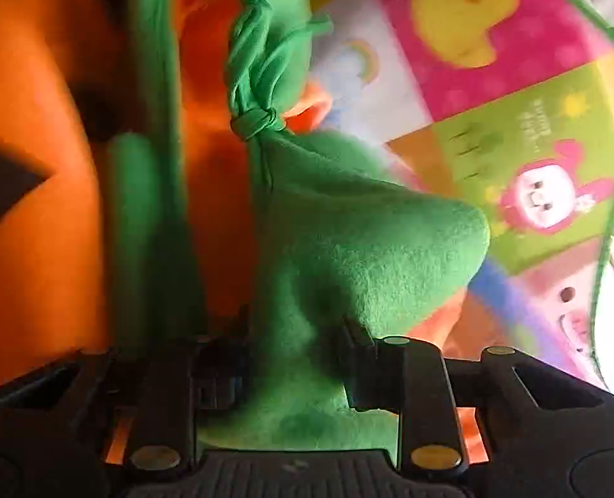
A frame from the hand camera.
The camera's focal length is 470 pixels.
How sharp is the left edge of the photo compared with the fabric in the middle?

The left edge is noticeably blurrier than the fabric in the middle.

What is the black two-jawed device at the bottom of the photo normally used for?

Gripping and picking up objects

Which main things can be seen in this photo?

A black two-jawed gripper, green fabric with a knot, orange fabric and a colourful printed surface with cartoon pictures.

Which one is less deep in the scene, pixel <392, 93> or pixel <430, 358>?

pixel <430, 358>

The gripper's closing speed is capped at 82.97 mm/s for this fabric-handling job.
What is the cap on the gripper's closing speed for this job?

82.97 mm/s

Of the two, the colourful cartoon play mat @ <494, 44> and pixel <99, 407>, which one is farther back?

the colourful cartoon play mat @ <494, 44>

